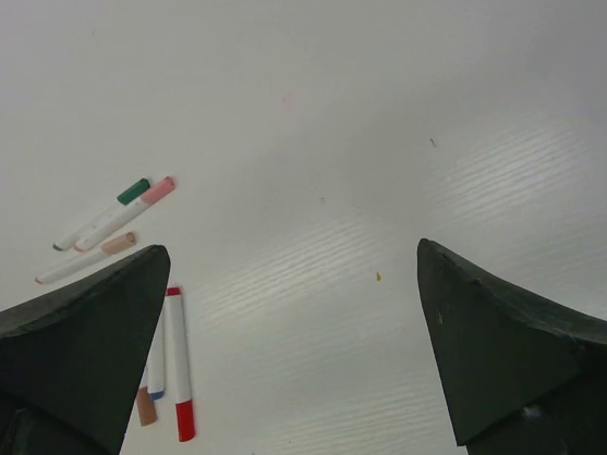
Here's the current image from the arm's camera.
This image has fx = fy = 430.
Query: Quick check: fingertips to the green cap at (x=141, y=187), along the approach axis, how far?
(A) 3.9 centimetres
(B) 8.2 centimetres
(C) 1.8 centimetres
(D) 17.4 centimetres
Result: D
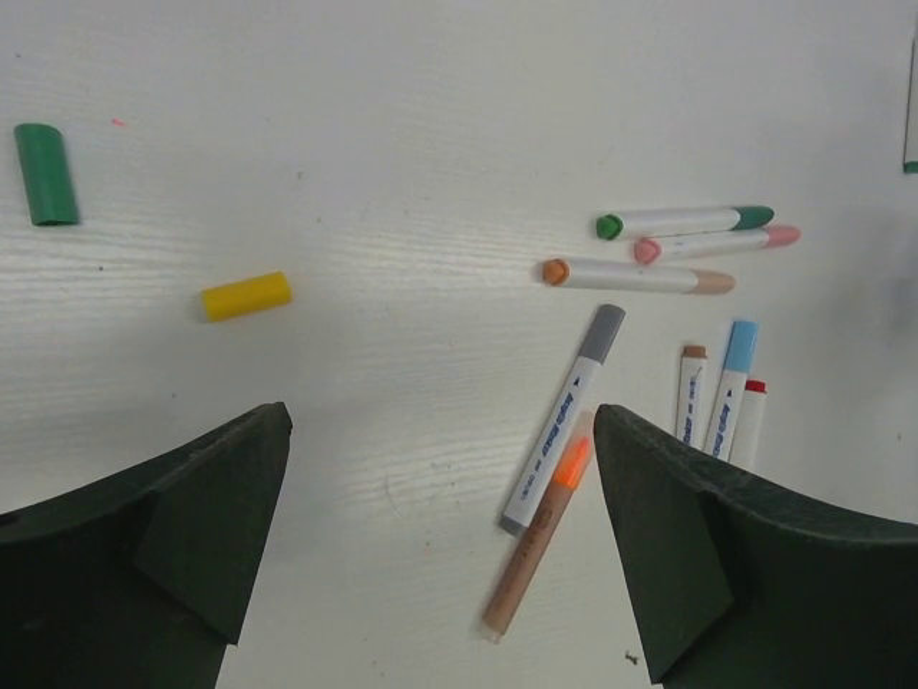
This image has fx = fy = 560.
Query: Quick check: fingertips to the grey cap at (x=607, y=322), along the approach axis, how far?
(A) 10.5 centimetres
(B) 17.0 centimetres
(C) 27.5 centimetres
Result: A
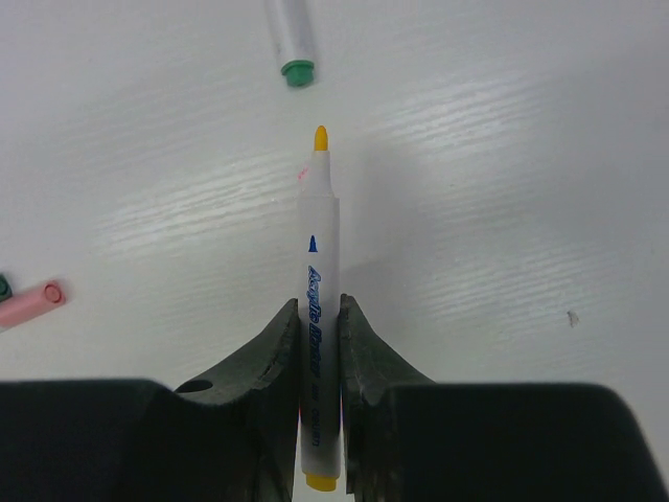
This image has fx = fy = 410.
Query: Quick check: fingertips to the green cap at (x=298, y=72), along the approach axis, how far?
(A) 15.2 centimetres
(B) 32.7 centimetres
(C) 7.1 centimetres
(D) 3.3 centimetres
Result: C
